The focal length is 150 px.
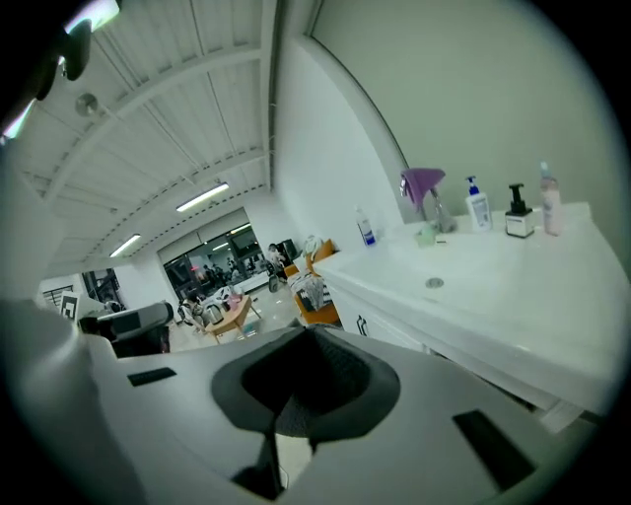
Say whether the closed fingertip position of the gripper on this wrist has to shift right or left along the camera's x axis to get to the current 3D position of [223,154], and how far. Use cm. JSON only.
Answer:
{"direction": "left", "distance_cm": 155.5}

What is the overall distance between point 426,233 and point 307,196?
170.2 centimetres

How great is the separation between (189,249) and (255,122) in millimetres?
3929

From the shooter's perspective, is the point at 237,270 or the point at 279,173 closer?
the point at 279,173

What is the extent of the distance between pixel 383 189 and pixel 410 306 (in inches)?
28.46

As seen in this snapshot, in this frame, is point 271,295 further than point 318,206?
Yes

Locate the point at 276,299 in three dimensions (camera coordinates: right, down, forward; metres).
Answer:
(-0.737, 0.909, 2.968)

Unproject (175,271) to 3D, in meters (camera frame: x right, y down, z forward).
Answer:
(-4.287, 0.512, 3.708)

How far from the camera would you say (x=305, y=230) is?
9.391 feet

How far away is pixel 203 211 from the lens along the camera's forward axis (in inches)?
147.53

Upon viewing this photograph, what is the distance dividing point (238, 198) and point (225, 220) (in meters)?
0.75

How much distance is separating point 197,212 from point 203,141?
2702mm

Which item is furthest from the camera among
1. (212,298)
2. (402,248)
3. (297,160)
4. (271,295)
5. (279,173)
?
(212,298)

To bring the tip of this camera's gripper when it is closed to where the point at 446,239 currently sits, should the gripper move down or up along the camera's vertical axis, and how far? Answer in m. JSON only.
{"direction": "up", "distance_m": 0.112}

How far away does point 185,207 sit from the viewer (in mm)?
2386

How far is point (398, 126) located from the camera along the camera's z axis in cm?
59.6

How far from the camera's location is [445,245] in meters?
0.42

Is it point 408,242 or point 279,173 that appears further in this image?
point 279,173

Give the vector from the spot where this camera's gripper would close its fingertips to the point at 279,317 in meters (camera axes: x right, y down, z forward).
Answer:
(-0.492, 0.890, 2.047)

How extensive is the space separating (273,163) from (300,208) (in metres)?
1.42

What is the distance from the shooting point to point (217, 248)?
4.03m

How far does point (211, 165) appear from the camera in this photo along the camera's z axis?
2180mm

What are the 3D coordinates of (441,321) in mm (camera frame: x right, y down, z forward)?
(200, 102, 177)

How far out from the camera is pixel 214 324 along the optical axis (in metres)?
1.46

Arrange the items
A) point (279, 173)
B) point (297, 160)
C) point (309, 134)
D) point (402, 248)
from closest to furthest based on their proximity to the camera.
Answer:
point (402, 248)
point (309, 134)
point (297, 160)
point (279, 173)

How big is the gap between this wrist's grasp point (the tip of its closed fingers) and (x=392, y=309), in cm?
26.3

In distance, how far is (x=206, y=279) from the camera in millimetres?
3996
